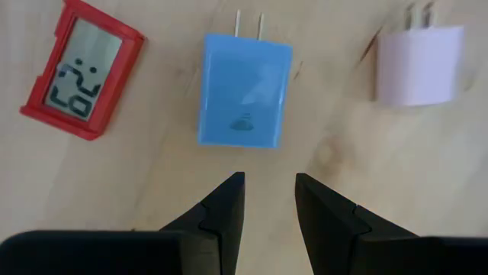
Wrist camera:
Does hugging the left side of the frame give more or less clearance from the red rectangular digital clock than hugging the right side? less
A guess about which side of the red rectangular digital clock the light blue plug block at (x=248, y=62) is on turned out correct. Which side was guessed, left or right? right
